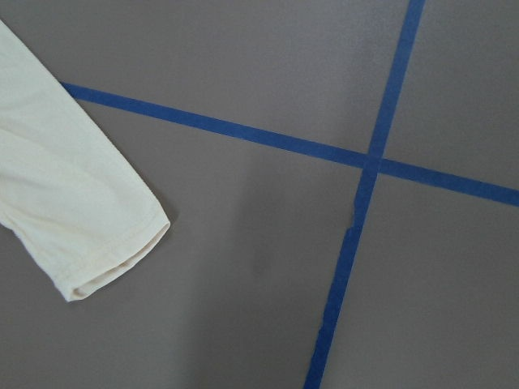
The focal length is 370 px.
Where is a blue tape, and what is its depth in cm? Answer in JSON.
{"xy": [336, 154], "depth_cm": 25.3}
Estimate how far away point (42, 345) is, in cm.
27.6
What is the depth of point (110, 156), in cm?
27.9
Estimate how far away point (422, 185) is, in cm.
24.2
